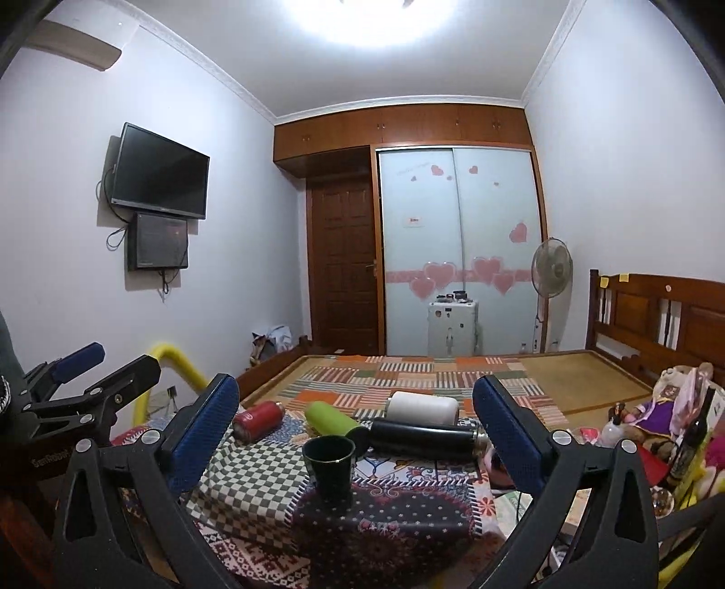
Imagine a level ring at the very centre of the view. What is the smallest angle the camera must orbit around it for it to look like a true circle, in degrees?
86 degrees
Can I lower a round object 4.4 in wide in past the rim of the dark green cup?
No
